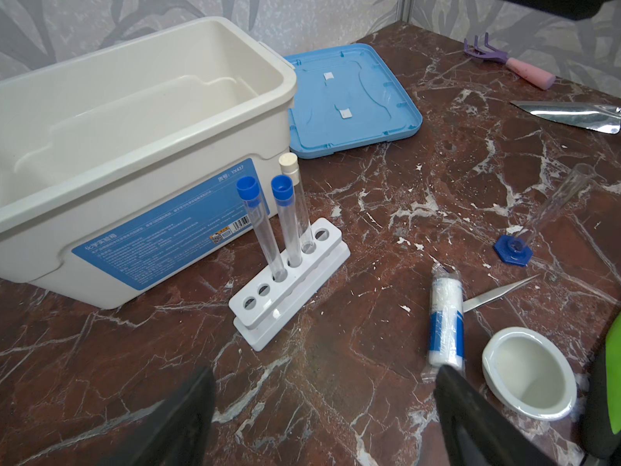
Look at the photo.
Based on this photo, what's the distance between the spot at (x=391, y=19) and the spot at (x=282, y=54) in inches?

roughly 15.1 in

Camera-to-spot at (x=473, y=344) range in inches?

roughly 10.6 in

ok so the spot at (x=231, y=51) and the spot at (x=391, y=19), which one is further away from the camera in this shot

the spot at (x=391, y=19)

